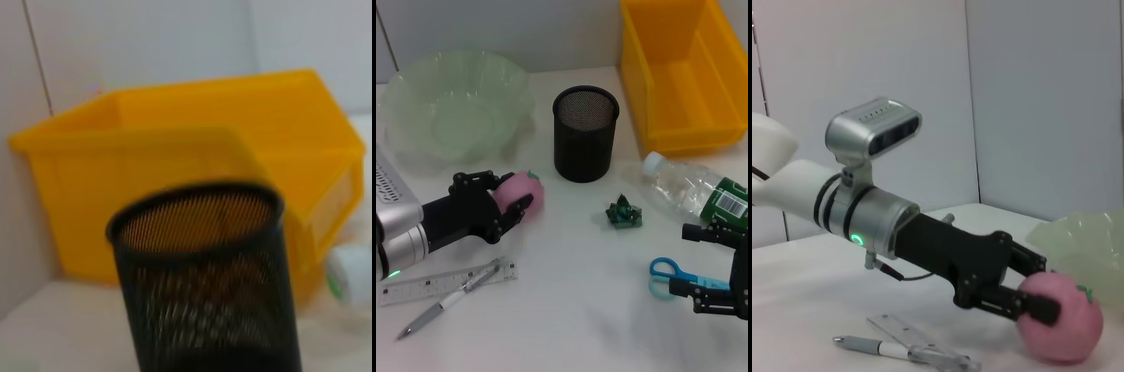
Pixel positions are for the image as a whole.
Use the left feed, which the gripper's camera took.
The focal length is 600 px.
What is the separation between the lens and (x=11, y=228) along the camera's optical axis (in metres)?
0.44

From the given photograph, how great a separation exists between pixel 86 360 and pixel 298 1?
54.8cm

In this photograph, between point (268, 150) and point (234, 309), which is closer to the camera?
point (234, 309)

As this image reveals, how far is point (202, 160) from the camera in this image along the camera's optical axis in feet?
1.17

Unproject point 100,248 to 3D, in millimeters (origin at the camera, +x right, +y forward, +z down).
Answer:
(-63, 441, 46)

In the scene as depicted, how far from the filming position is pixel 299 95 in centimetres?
43.6

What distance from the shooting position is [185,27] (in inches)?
25.48

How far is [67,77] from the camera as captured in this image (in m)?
0.49

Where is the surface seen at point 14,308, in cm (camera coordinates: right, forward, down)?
(-12.7, 43.8, 9.0)

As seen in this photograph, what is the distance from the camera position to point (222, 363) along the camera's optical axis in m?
0.26

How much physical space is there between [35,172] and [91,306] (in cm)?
10.7

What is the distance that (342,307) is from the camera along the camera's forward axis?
36.4cm

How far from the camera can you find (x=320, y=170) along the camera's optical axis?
44.4 centimetres

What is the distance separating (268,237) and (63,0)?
31.9cm

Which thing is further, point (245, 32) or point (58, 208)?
point (245, 32)

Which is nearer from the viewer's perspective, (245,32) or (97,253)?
(97,253)

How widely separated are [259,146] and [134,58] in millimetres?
170
